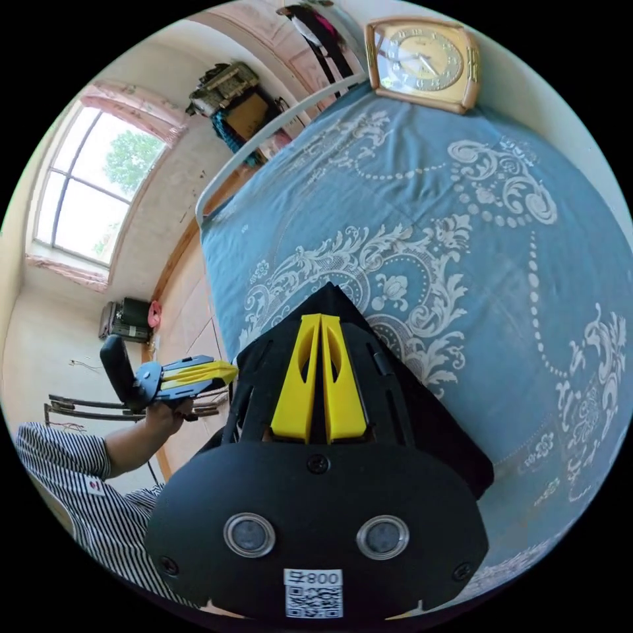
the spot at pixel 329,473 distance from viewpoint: 4.3 cm
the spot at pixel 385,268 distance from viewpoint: 28.3 cm
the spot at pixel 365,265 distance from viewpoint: 30.0 cm
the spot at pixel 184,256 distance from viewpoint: 257.1 cm
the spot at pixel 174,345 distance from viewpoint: 210.3 cm
